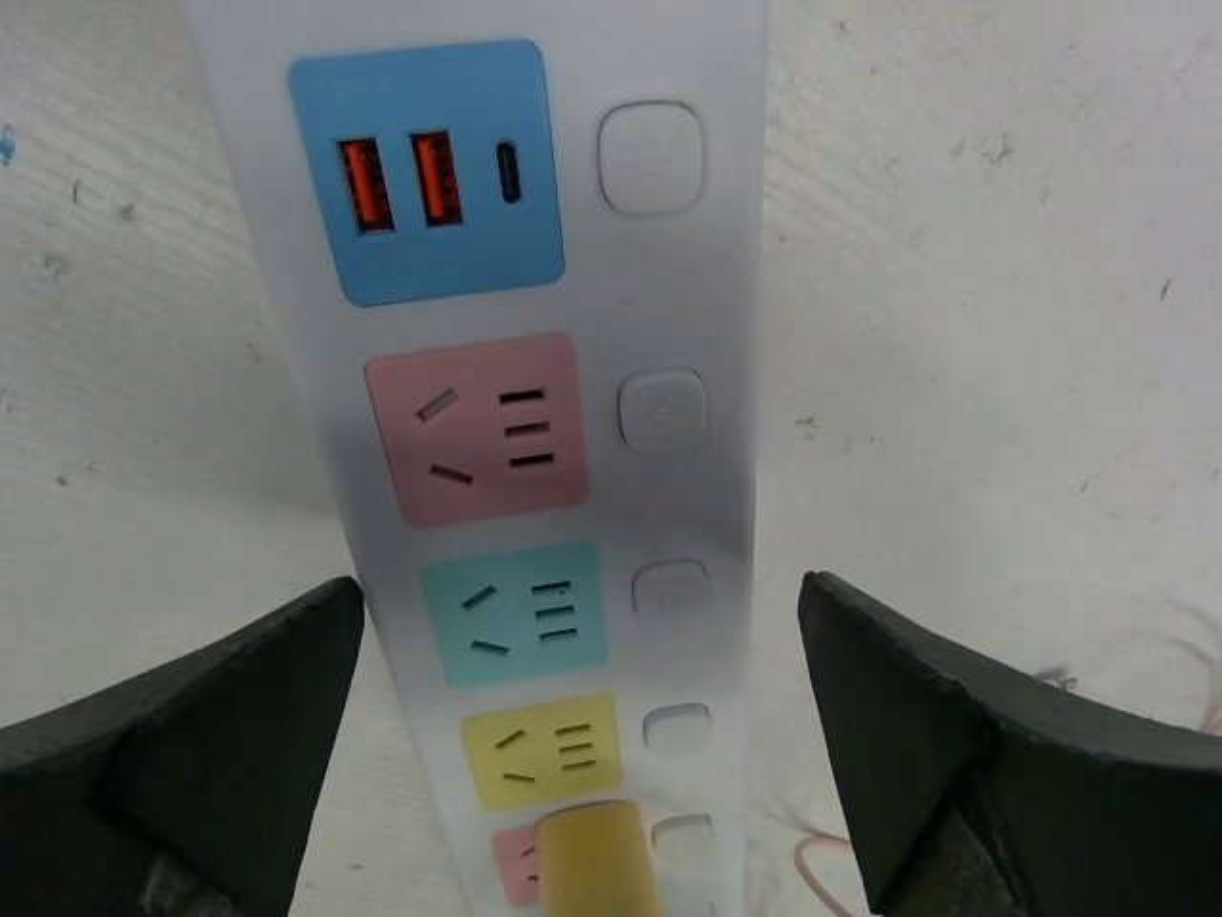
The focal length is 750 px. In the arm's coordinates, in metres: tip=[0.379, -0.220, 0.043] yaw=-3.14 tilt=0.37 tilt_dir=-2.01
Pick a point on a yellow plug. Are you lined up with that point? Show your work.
Yellow plug: at (596, 870)
Spot straight below the gripper: (582, 587)
Error right in the picture ≈ 0.000 m
Error up in the picture ≈ -0.070 m
Picture right, in the arm's axes = (cos(yaw), sin(yaw)) = (cos(-3.14), sin(-3.14)) = (-1.000, -0.002)
Picture up, in the arm's axes = (-sin(yaw), cos(yaw)) = (0.002, -1.000)
Move = error right * picture right + error up * picture up = 0.000 * (-1.000, -0.002) + (-0.070) * (0.002, -1.000) = (0.000, 0.070) m
Goal = tip + move = (0.379, -0.220) + (0.000, 0.070) = (0.379, -0.150) m
Distance to move = sqrt(0.000^2 + 0.070^2) = 0.070 m
Lined up (within 0.02 m)? 0.070 >= 0.02, so no
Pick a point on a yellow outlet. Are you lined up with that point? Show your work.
Yellow outlet: at (545, 753)
Spot straight below the gripper: (582, 587)
Error right in the picture ≈ -0.009 m
Error up in the picture ≈ -0.045 m
Picture right, in the arm's axes = (cos(yaw), sin(yaw)) = (cos(-3.14), sin(-3.14)) = (-1.000, -0.002)
Picture up, in the arm's axes = (-sin(yaw), cos(yaw)) = (0.002, -1.000)
Move = error right * picture right + error up * picture up = -0.009 * (-1.000, -0.002) + (-0.045) * (0.002, -1.000) = (0.009, 0.045) m
Goal = tip + move = (0.379, -0.220) + (0.009, 0.045) = (0.388, -0.175) m
Distance to move = sqrt(0.009^2 + 0.045^2) = 0.046 m
Lined up (within 0.02 m)? 0.046 >= 0.02, so no
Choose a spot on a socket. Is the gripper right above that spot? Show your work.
Socket: at (478, 421)
Spot straight below the gripper: (582, 587)
Error right in the picture ≈ -0.017 m
Error up in the picture ≈ 0.039 m
Picture right, in the arm's axes = (cos(yaw), sin(yaw)) = (cos(-3.14), sin(-3.14)) = (-1.000, -0.002)
Picture up, in the arm's axes = (-sin(yaw), cos(yaw)) = (0.002, -1.000)
Move = error right * picture right + error up * picture up = -0.017 * (-1.000, -0.002) + 0.039 * (0.002, -1.000) = (0.017, -0.039) m
Goal = tip + move = (0.379, -0.220) + (0.017, -0.039) = (0.396, -0.259) m
Distance to move = sqrt(0.017^2 + (-0.039)^2) = 0.043 m
Lined up (within 0.02 m)? 0.043 >= 0.02, so no
